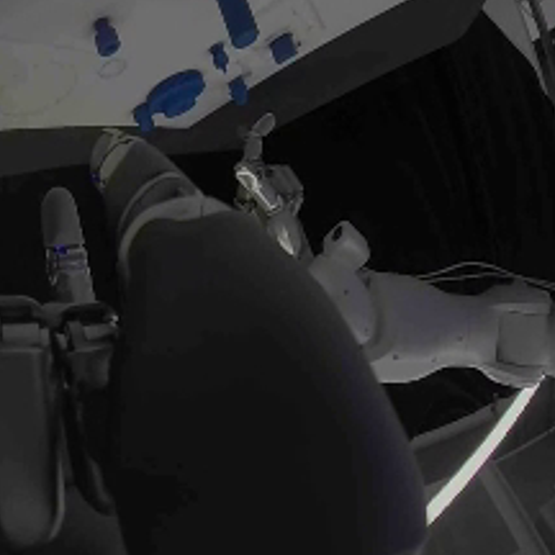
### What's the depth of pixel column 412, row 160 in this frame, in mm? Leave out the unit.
1244

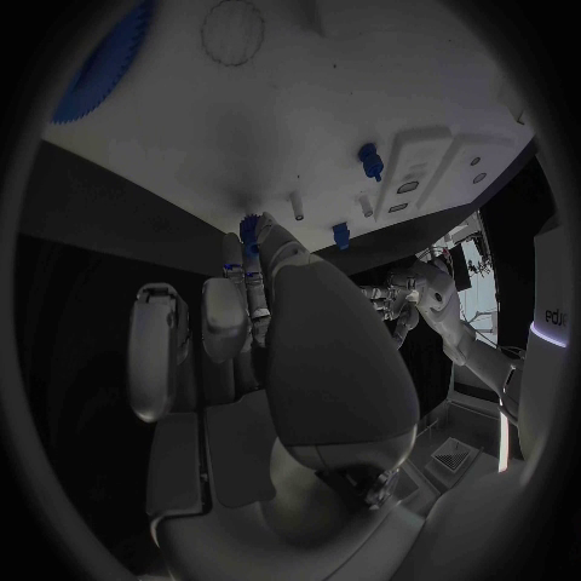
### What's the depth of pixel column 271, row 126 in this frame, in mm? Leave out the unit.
72

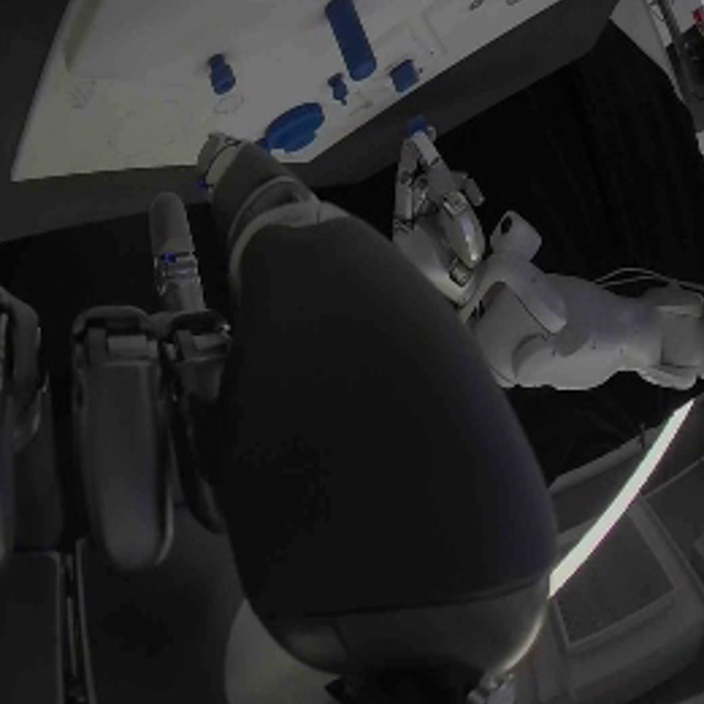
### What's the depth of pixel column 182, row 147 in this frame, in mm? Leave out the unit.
263

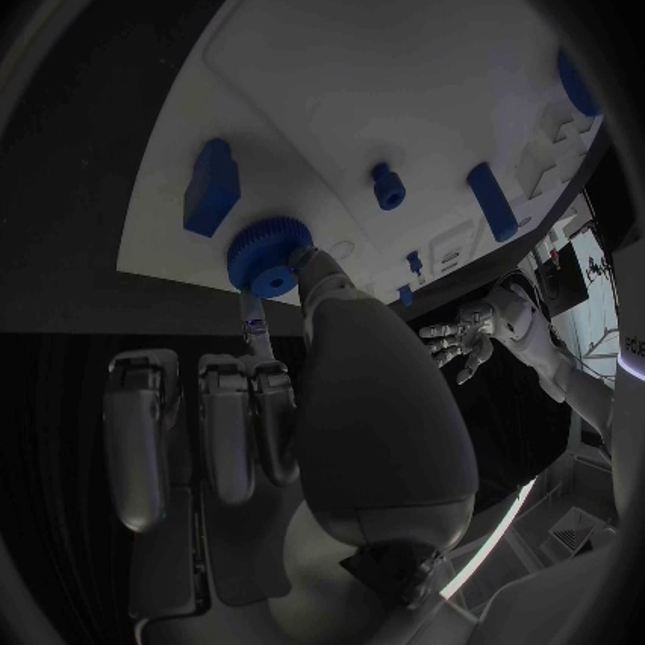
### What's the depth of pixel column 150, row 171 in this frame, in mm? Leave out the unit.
57

